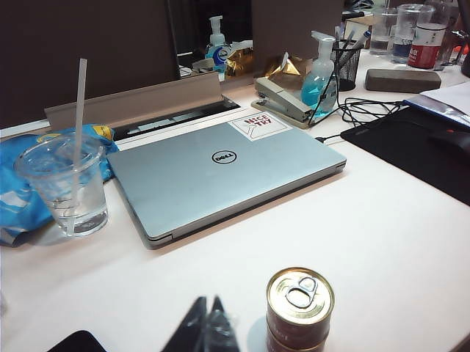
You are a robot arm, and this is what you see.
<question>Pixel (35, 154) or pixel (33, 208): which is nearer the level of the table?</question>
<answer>pixel (33, 208)</answer>
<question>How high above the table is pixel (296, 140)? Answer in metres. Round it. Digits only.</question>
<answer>0.02</answer>
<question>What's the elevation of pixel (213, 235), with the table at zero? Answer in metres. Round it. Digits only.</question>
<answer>0.00</answer>
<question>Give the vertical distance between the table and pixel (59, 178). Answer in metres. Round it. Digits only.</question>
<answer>0.10</answer>
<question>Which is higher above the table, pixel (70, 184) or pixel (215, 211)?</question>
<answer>pixel (70, 184)</answer>
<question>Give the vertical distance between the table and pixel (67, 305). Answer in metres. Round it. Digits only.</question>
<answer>0.00</answer>
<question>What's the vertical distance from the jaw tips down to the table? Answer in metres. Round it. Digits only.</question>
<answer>0.22</answer>
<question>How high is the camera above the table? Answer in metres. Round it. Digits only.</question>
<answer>0.31</answer>
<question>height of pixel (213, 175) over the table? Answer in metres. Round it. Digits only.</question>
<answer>0.02</answer>
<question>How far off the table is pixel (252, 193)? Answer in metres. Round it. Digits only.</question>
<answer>0.02</answer>
